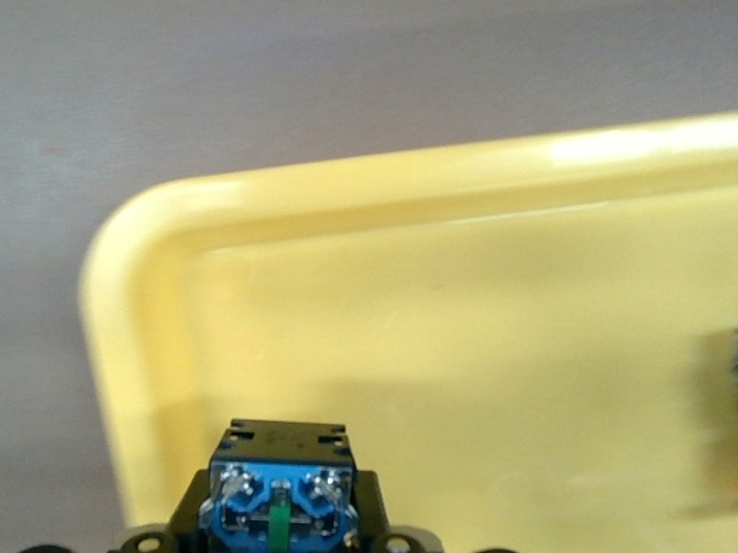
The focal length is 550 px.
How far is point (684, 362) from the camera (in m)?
0.212
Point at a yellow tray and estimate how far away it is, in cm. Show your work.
Pixel: (513, 314)
Edge pixels: (97, 375), (730, 375)
Apparent size = 730 - 97 = 633 px
True size ≈ 23.4 cm
Depth = focal length × true size / apparent size = 550 × 23.4 / 633 = 20.3 cm
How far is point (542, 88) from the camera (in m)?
0.192
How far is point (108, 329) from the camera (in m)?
0.170
